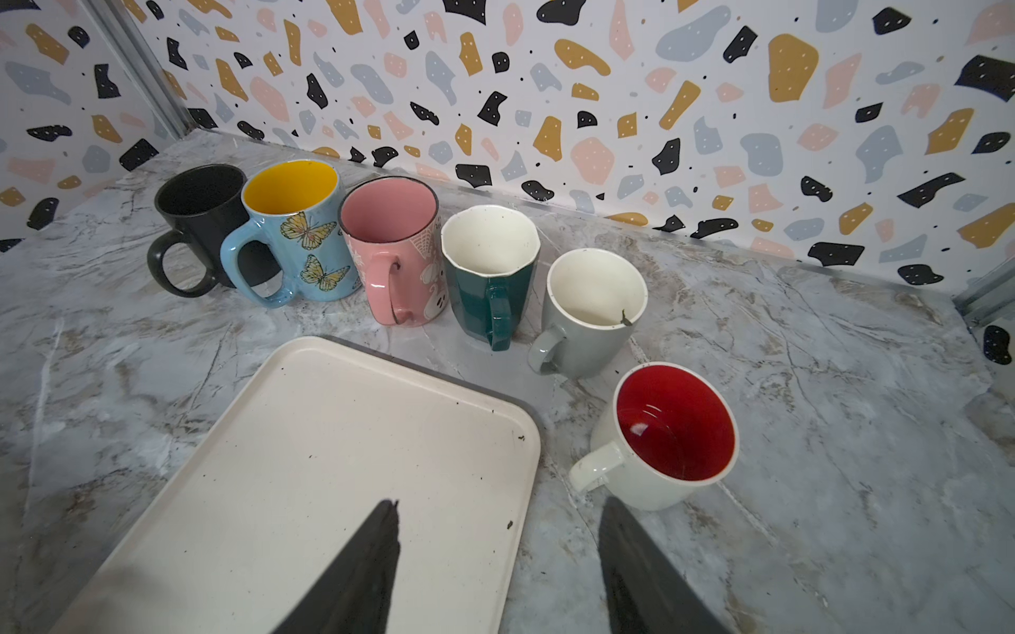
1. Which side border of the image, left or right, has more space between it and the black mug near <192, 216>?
right
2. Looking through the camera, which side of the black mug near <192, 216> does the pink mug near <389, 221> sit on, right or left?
right
